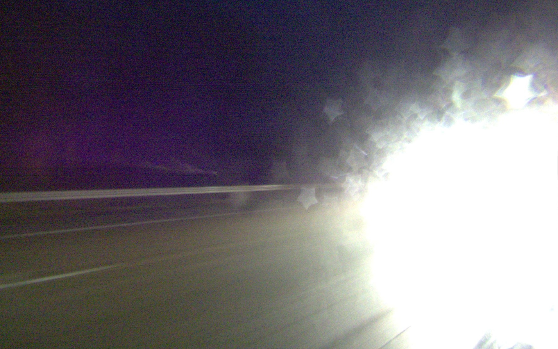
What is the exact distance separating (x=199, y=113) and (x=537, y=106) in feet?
67.3

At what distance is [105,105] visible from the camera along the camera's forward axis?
17461 millimetres

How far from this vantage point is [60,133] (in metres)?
13.9

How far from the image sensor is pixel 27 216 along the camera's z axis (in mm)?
9583

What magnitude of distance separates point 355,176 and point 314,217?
23416 millimetres

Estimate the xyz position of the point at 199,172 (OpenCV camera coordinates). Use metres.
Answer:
(-6.32, 0.08, 24.14)

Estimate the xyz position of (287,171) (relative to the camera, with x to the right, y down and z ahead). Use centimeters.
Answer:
(132, 0, 3055)

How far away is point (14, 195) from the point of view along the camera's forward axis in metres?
9.54

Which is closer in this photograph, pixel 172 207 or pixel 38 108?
pixel 172 207

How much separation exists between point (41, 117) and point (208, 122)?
434 inches

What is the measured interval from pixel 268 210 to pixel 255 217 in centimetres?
149

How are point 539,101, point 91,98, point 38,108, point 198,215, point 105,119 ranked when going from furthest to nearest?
point 105,119 > point 91,98 > point 38,108 > point 198,215 > point 539,101

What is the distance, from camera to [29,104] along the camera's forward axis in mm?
14023

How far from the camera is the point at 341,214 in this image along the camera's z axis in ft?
33.4

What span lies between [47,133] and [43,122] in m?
0.62

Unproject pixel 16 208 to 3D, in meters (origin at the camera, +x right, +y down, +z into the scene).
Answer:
(-8.67, 1.19, 9.67)

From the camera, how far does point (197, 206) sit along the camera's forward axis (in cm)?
1315

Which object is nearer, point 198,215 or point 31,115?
point 198,215

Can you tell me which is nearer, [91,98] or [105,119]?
[91,98]

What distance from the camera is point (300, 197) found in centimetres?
1718

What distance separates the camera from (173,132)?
2174cm

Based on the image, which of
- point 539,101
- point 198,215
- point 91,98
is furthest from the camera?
point 91,98

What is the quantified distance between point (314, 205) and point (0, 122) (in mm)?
17172
